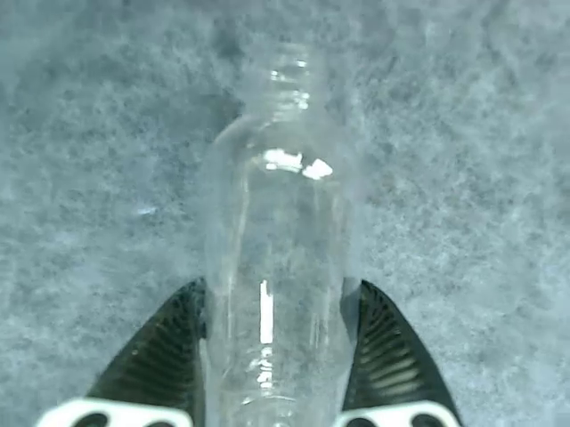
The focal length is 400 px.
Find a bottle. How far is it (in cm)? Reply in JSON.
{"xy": [281, 304], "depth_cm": 11.9}
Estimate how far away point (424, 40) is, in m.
0.114
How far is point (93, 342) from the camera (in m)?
0.131
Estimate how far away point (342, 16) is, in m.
0.112
